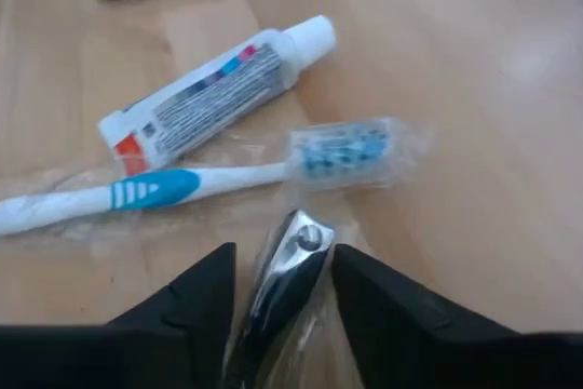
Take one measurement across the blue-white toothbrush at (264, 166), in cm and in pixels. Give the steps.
Actual span: about 15.7 cm
Opposite edges: (3, 201), (415, 147)
Span in pixels = sqrt((415 - 3)^2 + (201 - 147)^2) = 416 px
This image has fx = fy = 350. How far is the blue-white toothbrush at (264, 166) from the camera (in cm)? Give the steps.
Distance from the camera = focal length * actual span / span in pixels = 350 * 15.7 / 416 = 13.2 cm
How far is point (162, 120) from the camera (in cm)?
13.9
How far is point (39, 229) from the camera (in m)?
0.132
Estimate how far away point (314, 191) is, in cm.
12.5
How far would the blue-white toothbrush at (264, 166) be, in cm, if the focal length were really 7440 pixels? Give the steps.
Distance from the camera = focal length * actual span / span in pixels = 7440 * 15.7 / 416 = 280.8 cm
